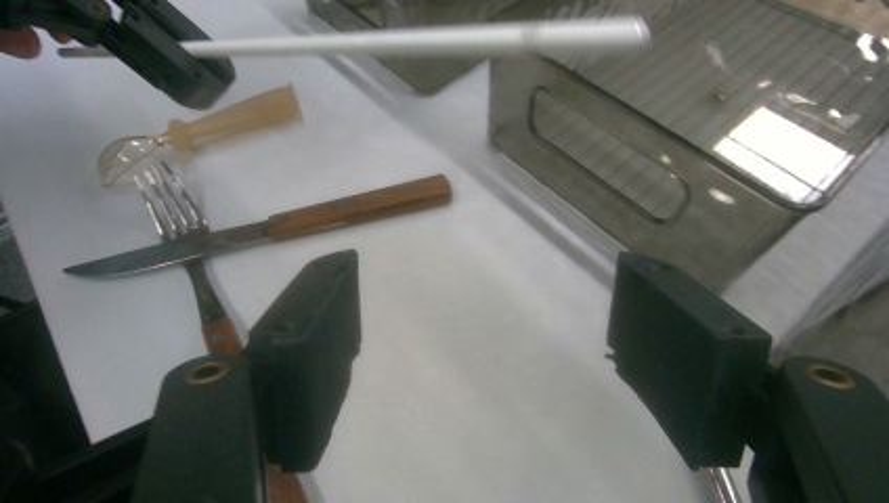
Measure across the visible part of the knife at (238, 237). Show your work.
Real span ~ 19.7 cm
Edges: (80, 276), (449, 187)
Apparent span = sqrt((449 - 80)**2 + (276 - 187)**2) = 380 px
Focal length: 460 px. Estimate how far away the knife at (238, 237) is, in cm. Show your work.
Distance from the camera = focal length * real span / apparent span = 460 * 19.7 / 380 = 23.8 cm
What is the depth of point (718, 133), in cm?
26.7
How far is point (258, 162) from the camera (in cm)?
27.4
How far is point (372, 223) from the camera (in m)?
0.246
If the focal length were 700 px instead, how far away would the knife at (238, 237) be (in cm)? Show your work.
Distance from the camera = focal length * real span / apparent span = 700 * 19.7 / 380 = 36.3 cm
